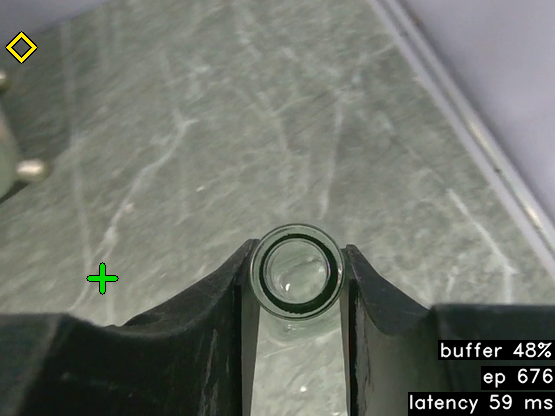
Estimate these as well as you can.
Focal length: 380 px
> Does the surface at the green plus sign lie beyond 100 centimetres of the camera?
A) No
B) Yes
A
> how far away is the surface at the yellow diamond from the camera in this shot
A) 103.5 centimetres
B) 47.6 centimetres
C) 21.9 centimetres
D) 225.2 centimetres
B
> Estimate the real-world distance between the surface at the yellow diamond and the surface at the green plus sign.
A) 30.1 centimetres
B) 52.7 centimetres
A
